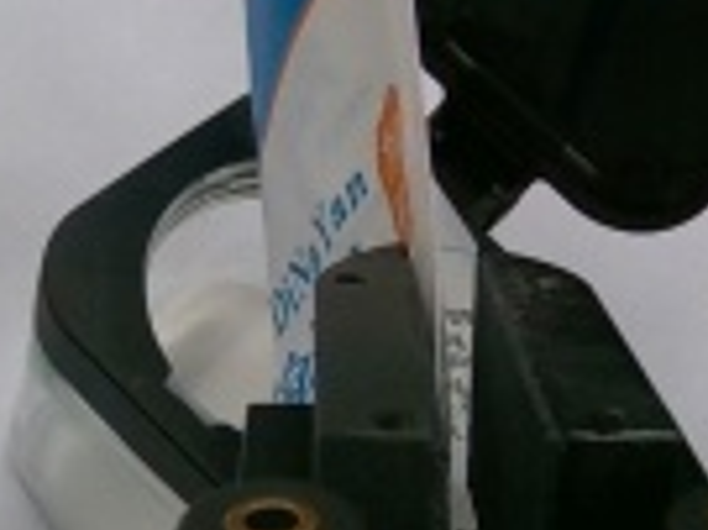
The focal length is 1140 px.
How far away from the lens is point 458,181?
218mm

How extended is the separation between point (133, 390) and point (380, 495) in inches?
3.85

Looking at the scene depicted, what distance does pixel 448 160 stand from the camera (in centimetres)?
22.0

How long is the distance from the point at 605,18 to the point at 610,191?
0.031m

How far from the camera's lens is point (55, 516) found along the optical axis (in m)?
0.232

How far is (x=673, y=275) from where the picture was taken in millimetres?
334

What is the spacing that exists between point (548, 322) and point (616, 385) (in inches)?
0.47

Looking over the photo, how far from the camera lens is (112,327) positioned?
6.91 inches

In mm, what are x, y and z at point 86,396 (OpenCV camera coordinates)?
(-43, 21, 180)

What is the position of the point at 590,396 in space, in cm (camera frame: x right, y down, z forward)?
(1.7, 1.0, 8.4)

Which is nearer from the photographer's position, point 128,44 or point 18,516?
point 18,516

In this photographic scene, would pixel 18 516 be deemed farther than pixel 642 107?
Yes

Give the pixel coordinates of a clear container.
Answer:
(97, 265)

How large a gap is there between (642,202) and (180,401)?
8.9 centimetres

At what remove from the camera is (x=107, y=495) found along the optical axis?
20.3 cm

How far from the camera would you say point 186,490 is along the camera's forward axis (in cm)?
17.5

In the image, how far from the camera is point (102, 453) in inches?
7.47

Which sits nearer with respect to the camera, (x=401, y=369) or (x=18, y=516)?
(x=401, y=369)
